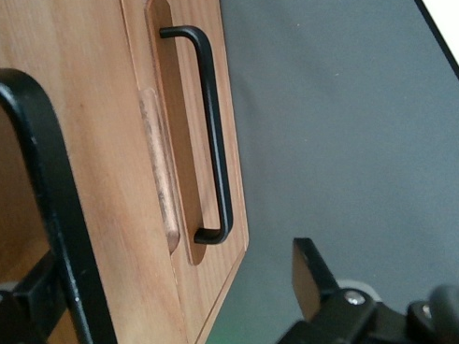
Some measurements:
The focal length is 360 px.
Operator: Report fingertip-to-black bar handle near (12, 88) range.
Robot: About 0.092 metres straight-line.
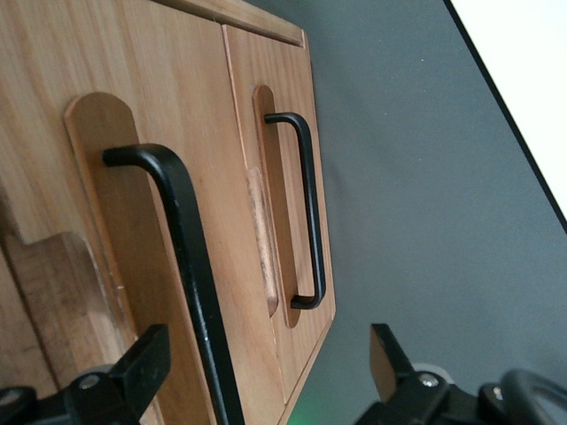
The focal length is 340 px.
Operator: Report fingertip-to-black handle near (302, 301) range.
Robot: About 0.153 metres straight-line.
